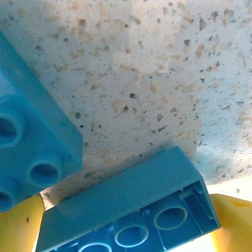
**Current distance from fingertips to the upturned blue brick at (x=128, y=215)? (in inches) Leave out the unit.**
0.6

